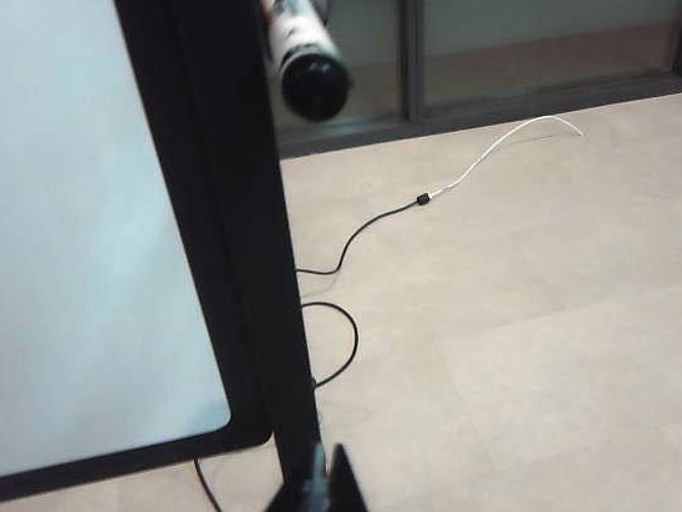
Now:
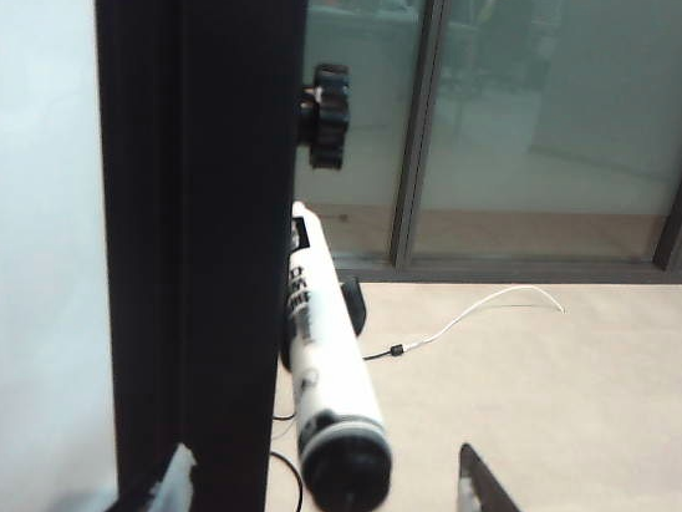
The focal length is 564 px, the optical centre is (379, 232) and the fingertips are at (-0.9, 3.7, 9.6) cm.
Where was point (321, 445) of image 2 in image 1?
[292, 62]
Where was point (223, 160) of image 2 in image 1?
out of view
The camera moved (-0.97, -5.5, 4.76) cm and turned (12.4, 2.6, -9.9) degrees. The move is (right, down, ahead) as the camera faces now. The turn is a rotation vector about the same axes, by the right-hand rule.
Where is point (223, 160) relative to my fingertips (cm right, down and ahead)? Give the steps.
Match in image 1: out of view, so can't triangulate
Depth by eye ≈ 10.4 cm
Right of the camera = (x - centre x) * depth / focal length = (223 - 379) * 10.4 / 564 = -2.9 cm
Down from the camera = (y - centre y) * depth / focal length = (160 - 232) * 10.4 / 564 = -1.3 cm
From the fingertips = (right, down, depth) - fingertips = (-2.9, -1.3, 10.4) - (-0.9, 3.7, 9.6) = (-2.0, -5.0, 0.8) cm
Between the fingers? no
